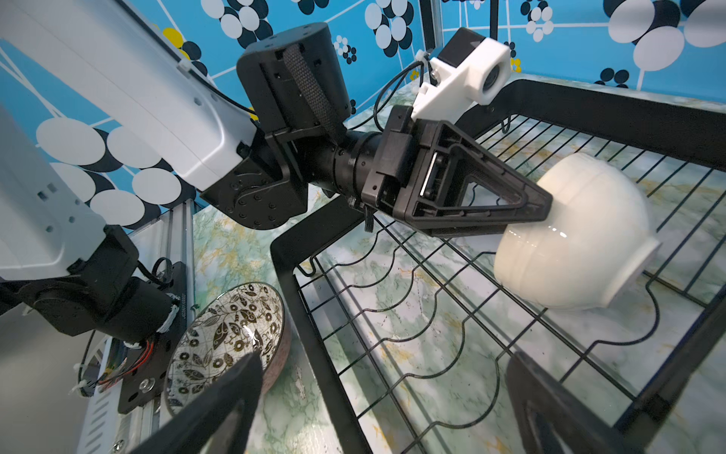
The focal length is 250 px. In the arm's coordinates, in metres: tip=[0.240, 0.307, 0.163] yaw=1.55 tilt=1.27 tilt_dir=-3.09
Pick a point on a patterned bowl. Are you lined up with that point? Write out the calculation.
Patterned bowl: at (243, 324)
Going straight down, the gripper lands at: (423, 435)
Gap right in the image ~ -0.193 m
Gap up in the image ~ 0.098 m
Image right, in the arm's axes = (cos(yaw), sin(yaw)) = (cos(1.55), sin(1.55)) = (0.021, 1.000)
Image up, in the arm's axes = (-sin(yaw), cos(yaw)) = (-1.000, 0.021)
Move = gap right * image right + gap up * image up = -0.193 * (0.021, 1.000) + 0.098 * (-1.000, 0.021) = (-0.102, -0.191) m
New position = tip + move = (0.240, 0.307) + (-0.102, -0.191) = (0.138, 0.116) m
Distance to move = sqrt((-0.102)**2 + (-0.191)**2) = 0.217 m
Lined up (within 0.02 m)? 0.217 >= 0.02, so no
